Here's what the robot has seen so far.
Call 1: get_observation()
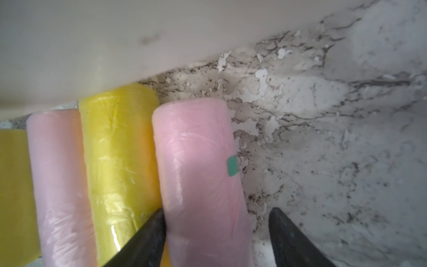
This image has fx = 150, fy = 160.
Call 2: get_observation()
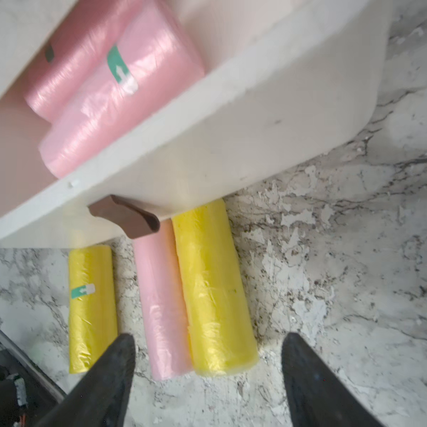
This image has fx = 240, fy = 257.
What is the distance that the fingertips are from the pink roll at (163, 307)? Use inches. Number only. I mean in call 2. 4.9
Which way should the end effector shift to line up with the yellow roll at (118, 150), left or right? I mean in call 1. left
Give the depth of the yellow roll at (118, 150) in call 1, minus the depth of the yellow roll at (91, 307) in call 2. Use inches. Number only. -7.0
